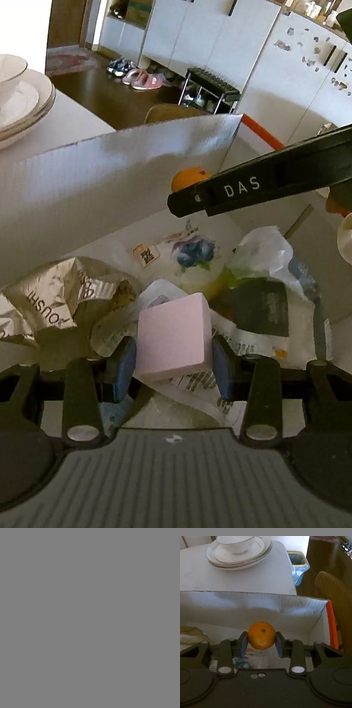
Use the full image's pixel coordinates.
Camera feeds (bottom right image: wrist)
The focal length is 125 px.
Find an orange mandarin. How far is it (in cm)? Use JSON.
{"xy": [261, 635], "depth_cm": 13.5}
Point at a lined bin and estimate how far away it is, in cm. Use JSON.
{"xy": [298, 563], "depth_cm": 108.9}
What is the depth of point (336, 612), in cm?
26.6
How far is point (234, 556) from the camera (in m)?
0.335
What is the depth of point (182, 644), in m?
0.146
